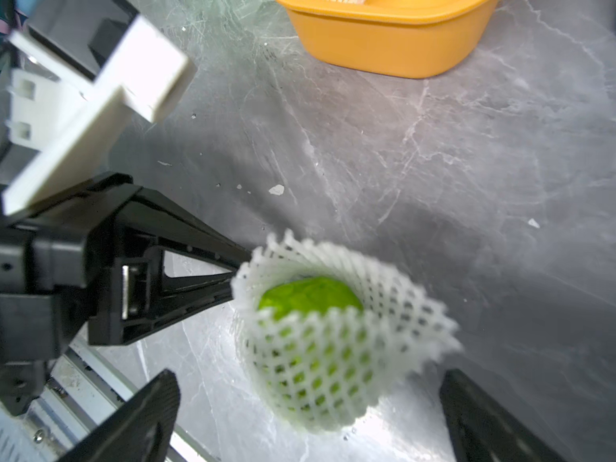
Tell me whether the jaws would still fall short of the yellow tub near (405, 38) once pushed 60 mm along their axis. Yes.
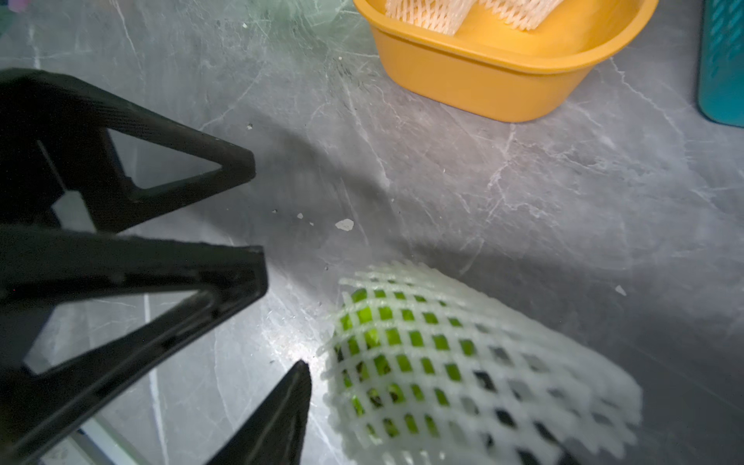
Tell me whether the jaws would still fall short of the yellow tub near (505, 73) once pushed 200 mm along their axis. No.
